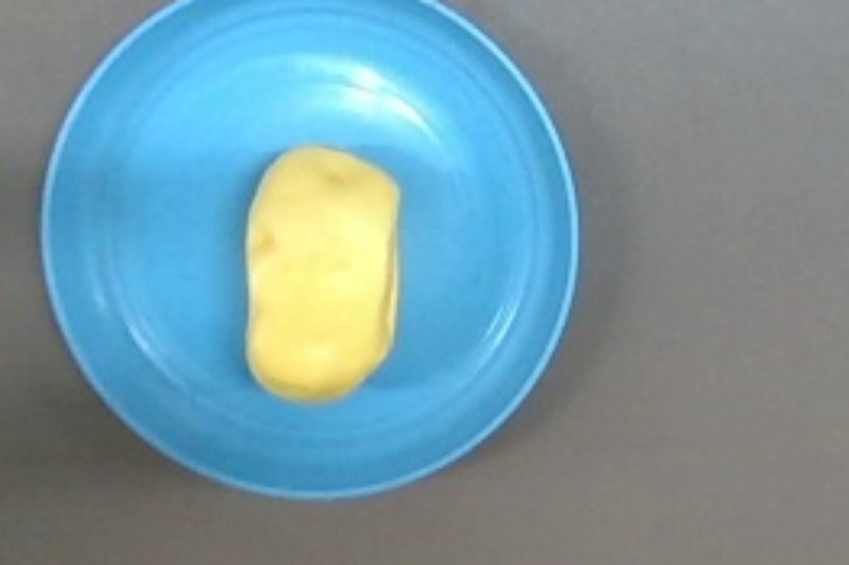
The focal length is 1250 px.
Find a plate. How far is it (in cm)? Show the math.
Pixel: (269, 62)
Endpoints: (123, 45), (499, 422)
Size in the image = √((499 - 123)² + (422 - 45)²) = 532 px
Actual size ≈ 19.4 cm
Distance = focal length · actual size / size in the image = 1250 · 19.4 / 532 = 45.6 cm
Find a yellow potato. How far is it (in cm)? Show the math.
Pixel: (321, 230)
Endpoints: (317, 402), (324, 150)
Size in the image = √((324 - 317)² + (402 - 150)²) = 252 px
Actual size ≈ 8.9 cm
Distance = focal length · actual size / size in the image = 1250 · 8.9 / 252 = 44.1 cm
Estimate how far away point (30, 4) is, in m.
0.47
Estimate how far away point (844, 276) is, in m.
0.48
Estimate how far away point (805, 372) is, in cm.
49.1
